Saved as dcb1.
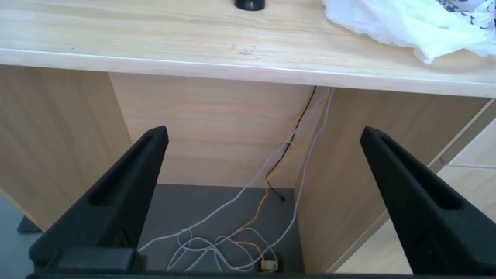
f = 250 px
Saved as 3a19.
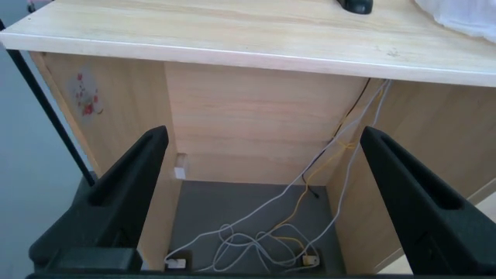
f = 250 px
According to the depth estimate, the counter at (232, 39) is 11.3 in from the camera.
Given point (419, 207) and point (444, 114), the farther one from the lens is point (444, 114).
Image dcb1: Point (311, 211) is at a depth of 39.5 in.
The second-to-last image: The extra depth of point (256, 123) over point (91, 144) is 9.1 in.
